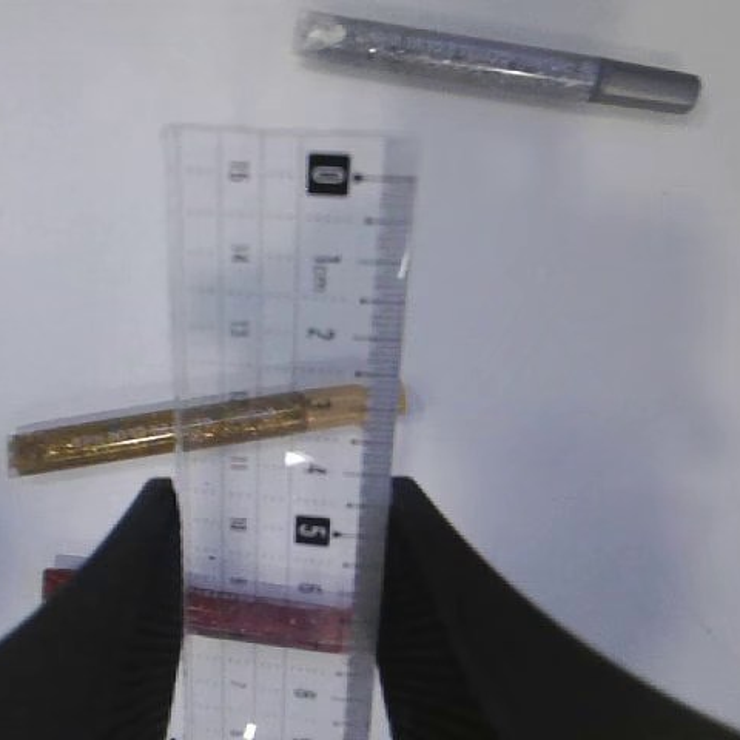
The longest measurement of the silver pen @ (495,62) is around 5.1 in.
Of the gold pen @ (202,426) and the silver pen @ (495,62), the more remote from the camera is the silver pen.
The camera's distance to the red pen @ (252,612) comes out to 4.6 in.
